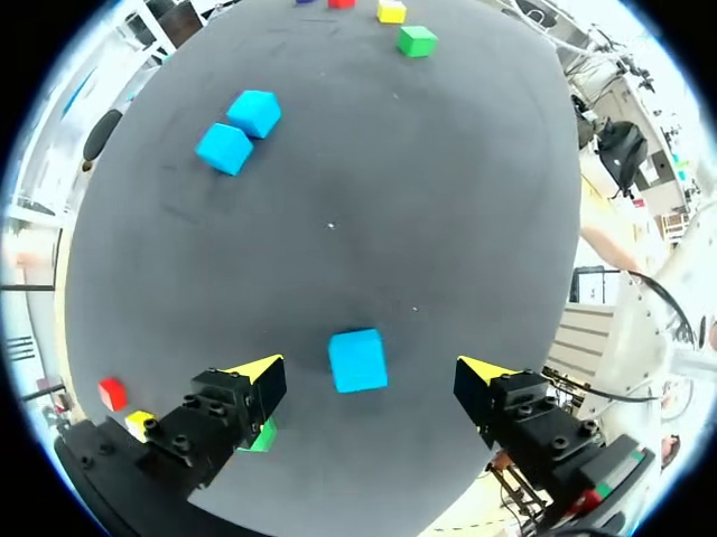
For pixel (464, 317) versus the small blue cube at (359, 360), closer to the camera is the small blue cube at (359, 360).
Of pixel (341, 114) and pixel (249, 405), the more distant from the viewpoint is pixel (341, 114).
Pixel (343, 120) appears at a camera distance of 6.4 inches.
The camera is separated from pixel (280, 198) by 6.2 inches.
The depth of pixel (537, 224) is 6.7 inches.
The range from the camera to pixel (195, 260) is 6.0 inches.
